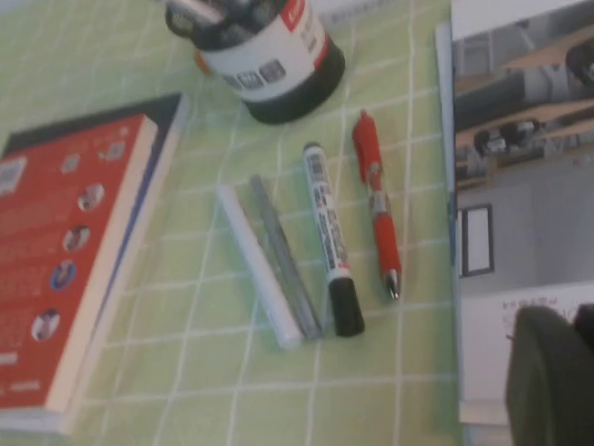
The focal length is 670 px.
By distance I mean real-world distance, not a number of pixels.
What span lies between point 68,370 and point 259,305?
0.13m

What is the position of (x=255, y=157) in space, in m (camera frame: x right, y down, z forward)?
(-0.030, -0.047, 0.478)

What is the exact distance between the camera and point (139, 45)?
657mm

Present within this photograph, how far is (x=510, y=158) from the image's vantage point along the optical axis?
358mm

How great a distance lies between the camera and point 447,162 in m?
0.39

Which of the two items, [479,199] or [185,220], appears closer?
[479,199]

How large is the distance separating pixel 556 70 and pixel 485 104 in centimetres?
4.1

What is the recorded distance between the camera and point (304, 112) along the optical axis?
47.2cm

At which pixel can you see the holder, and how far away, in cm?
[276, 54], 43.6 cm

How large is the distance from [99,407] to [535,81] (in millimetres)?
323

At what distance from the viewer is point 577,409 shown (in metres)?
0.08

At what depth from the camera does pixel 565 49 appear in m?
0.38

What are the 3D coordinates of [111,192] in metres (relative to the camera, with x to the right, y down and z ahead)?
(-0.136, -0.022, 0.498)

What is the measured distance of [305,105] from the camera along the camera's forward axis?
0.47 m

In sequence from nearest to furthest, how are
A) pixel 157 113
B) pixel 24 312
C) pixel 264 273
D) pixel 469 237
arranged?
1. pixel 469 237
2. pixel 264 273
3. pixel 24 312
4. pixel 157 113

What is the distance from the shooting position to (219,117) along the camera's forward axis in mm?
524

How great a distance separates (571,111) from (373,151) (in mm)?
114

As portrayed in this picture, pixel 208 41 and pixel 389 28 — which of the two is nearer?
pixel 208 41
